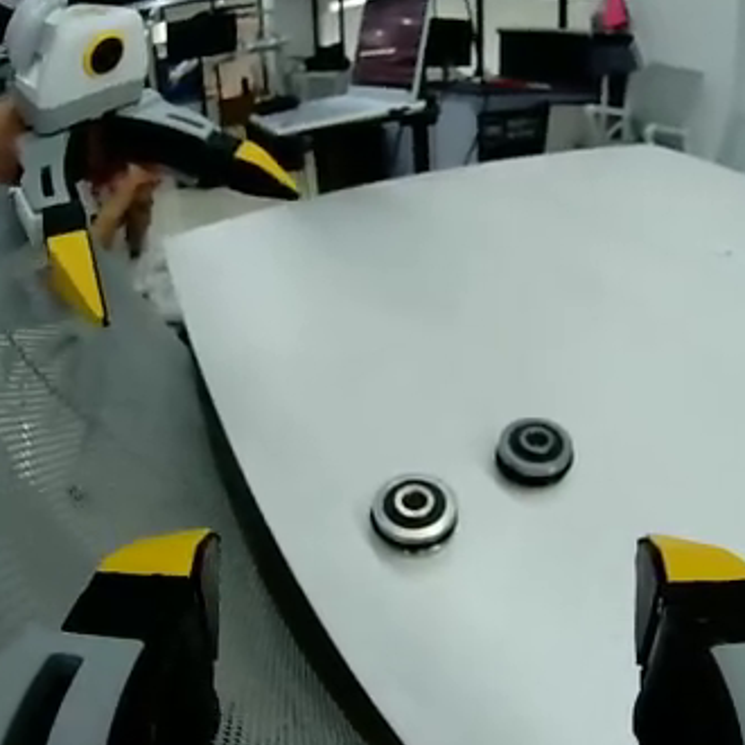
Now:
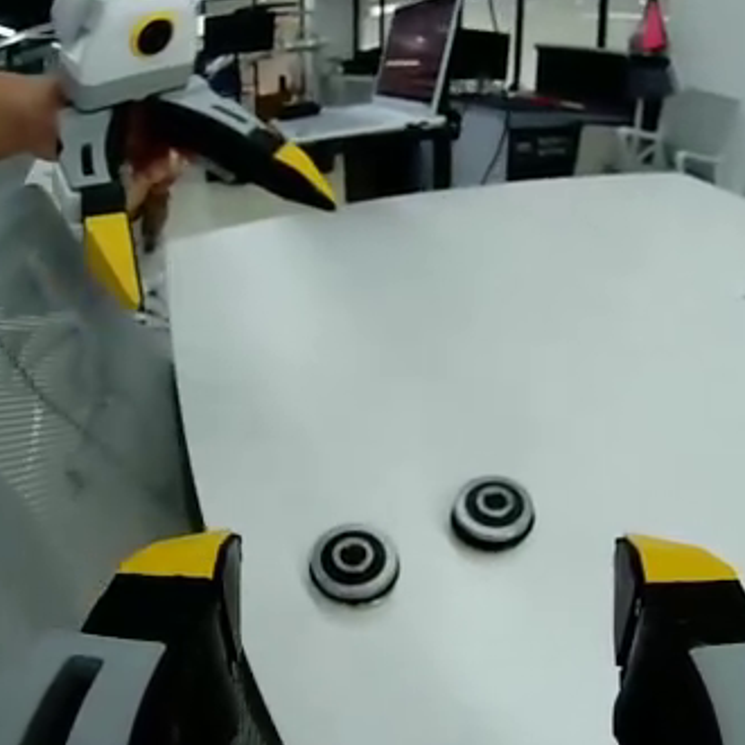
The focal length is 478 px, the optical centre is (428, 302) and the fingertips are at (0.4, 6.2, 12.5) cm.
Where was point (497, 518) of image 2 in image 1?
[541, 454]
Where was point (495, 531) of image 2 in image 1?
[540, 467]
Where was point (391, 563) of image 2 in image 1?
[451, 506]
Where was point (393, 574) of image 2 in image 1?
[453, 516]
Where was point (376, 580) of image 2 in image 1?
[437, 523]
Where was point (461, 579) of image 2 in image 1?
[511, 517]
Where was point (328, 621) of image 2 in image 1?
[393, 571]
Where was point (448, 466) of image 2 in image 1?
[476, 418]
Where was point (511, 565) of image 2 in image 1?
[555, 501]
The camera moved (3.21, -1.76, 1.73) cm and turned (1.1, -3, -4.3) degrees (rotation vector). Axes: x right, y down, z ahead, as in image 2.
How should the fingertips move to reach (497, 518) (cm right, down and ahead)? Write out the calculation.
Match in image 1: (541, 454)
Lens distortion: significant, but it mostly cancels in the depth
With the camera's turn undone = (541, 454) rotated by (-1.1, 3, 4.3) degrees = (556, 475)
Disparity in x = 556 - 497 = 59 px
Pixels from centre = 556 - 428 = 128 px
Depth = (focal length * move right - pixels from centre * move ahead) / disparity = (478 * 3.21 - 128 * 1.73) / 59 = (1534.38 - 221.44) / 59 = 1312.94 / 59 = 22.3 cm
Right of the camera ≈ 3.5 cm
Down from the camera ≈ 10.9 cm
From the fingertips = (right, down, depth) - fingertips = (3.5, 10.9, 22.3) - (0.4, 6.2, 12.5) = (3.1, 4.7, 9.8) cm
Between the fingers? no
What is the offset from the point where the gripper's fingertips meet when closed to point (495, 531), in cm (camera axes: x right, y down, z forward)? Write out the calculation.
Match in image 1: (540, 467)
Lens distortion: significant, but it mostly cancels in the depth
With the camera's turn undone = (540, 467) rotated by (-1.1, 3, 4.3) degrees = (554, 489)
Disparity in x = 554 - 495 = 59 px
Pixels from centre = 554 - 428 = 126 px
Depth = (focal length * move right - pixels from centre * move ahead) / disparity = (478 * 3.21 - 126 * 1.73) / 59 = (1534.38 - 217.98) / 59 = 1316.4 / 59 = 22.3 cm
Right of the camera ≈ 3.4 cm
Down from the camera ≈ 11.8 cm
From the fingertips = (right, down, depth) - fingertips = (3.4, 11.8, 22.3) - (0.4, 6.2, 12.5) = (3.0, 5.6, 9.8) cm
Between the fingers? no
